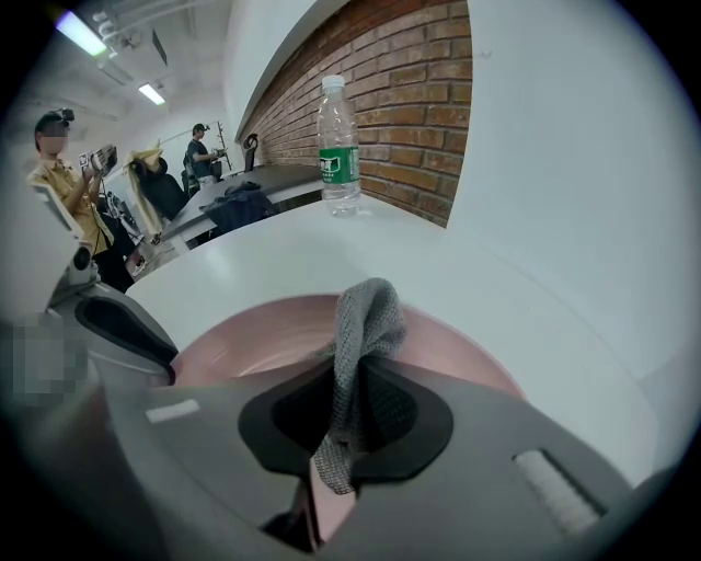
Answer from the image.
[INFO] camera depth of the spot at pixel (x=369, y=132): 0.467 m.
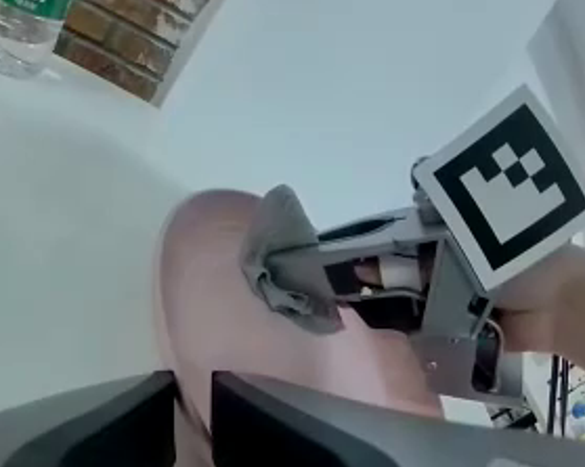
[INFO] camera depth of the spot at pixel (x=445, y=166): 0.143 m.
